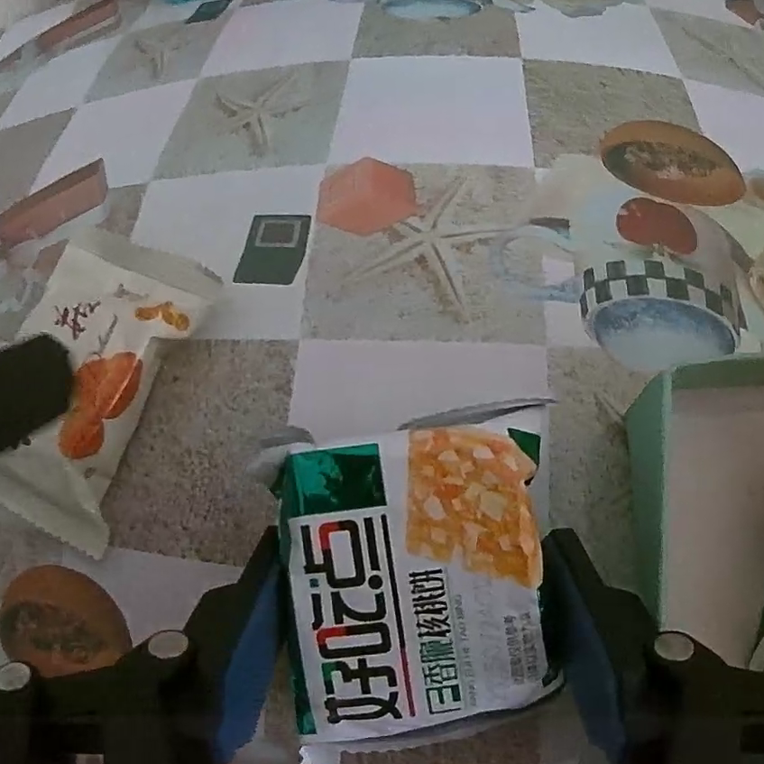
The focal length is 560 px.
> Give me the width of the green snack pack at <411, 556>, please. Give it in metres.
My estimate is 0.046 m.
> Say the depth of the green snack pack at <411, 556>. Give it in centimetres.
Maybe 9.5 cm.
